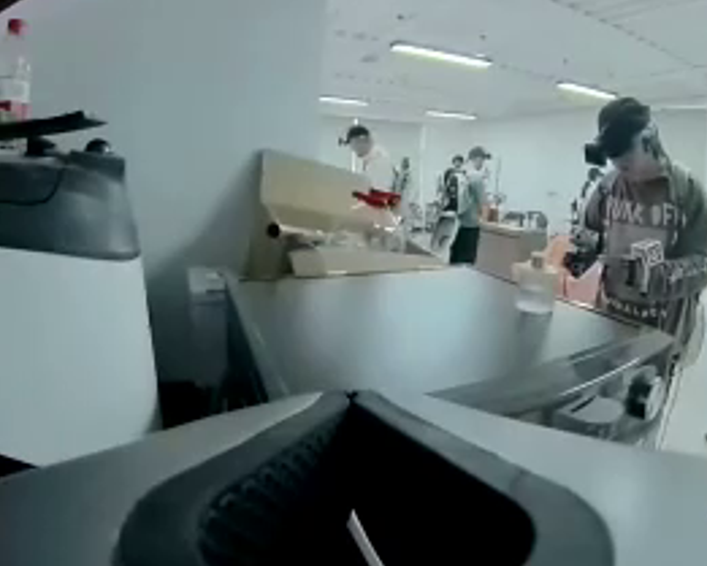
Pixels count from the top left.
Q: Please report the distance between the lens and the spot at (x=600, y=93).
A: 14.5 feet
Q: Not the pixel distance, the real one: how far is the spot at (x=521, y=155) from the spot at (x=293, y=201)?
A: 14.6 feet
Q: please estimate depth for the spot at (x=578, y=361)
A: 1.6 feet
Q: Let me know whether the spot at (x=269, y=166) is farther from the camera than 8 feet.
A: no
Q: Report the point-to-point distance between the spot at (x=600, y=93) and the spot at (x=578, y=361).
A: 18.0 feet
